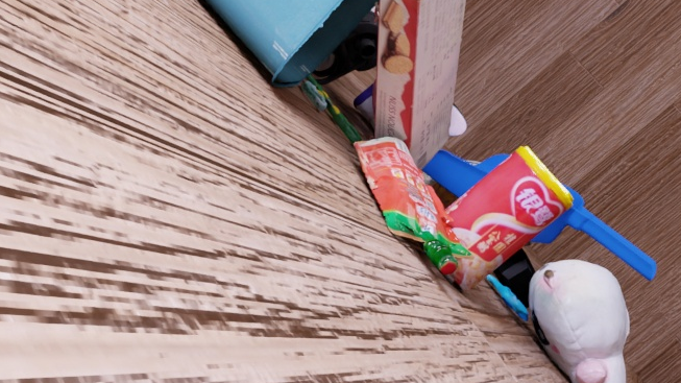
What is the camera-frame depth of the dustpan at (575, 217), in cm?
106.6
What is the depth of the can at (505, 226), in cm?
82.6
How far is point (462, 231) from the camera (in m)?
1.126
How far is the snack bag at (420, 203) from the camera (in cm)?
78.0
